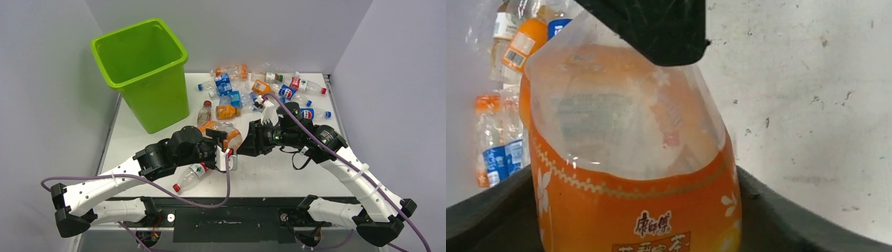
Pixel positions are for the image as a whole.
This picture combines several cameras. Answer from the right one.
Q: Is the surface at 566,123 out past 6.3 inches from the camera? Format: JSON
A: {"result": false}
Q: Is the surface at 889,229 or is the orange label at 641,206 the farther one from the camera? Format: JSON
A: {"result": "surface at 889,229"}
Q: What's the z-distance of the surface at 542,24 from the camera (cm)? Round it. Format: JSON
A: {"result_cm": 59}
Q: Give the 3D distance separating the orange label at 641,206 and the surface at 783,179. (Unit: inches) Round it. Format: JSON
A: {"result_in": 13}
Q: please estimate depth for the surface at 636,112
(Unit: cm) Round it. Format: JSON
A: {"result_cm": 10}
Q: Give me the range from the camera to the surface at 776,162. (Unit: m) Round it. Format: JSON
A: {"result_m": 0.39}
